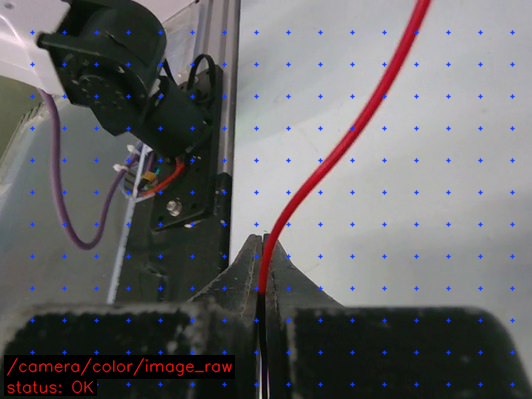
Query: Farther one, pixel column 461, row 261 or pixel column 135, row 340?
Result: pixel column 461, row 261
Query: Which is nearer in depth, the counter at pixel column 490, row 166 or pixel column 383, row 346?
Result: pixel column 383, row 346
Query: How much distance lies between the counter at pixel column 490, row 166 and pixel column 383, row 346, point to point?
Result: approximately 216mm
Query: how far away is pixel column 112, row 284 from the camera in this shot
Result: approximately 335mm
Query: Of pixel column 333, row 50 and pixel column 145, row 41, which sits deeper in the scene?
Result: pixel column 333, row 50
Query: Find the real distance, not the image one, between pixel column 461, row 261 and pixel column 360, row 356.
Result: approximately 189mm
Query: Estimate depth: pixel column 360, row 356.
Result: approximately 32mm
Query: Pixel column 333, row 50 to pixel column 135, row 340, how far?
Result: approximately 342mm
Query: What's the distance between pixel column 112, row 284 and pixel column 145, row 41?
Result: approximately 217mm
